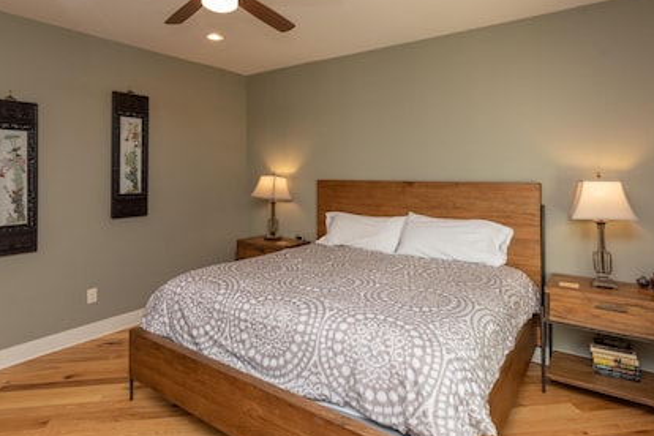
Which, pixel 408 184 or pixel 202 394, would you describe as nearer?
pixel 202 394

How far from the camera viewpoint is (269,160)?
15.5ft

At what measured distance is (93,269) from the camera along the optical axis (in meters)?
3.57

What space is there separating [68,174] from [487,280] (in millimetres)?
3225

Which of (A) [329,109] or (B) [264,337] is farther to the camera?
(A) [329,109]

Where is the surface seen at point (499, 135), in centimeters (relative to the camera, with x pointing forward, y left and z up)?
(324, -133, 66)

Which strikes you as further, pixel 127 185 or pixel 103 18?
pixel 127 185

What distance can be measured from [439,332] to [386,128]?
246 cm

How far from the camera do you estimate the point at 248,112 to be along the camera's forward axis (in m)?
4.84

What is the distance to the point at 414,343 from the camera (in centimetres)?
164

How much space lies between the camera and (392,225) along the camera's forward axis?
3.47 meters

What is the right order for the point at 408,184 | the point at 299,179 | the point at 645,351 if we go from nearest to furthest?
the point at 645,351, the point at 408,184, the point at 299,179

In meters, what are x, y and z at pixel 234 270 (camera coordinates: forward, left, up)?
(2.61, 0.58, -0.32)

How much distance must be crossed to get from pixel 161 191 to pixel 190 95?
104 centimetres

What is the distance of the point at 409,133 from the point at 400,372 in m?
2.50

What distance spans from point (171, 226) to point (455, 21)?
316 centimetres

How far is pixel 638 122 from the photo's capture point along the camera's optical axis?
2722 mm

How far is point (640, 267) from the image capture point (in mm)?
2789

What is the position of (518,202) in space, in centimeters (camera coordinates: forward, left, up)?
(311, -140, 12)

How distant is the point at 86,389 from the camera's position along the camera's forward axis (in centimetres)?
276

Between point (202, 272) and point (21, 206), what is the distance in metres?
1.62

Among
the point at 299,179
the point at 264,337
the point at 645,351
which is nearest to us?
the point at 264,337

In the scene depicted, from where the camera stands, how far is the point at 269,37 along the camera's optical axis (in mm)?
3414
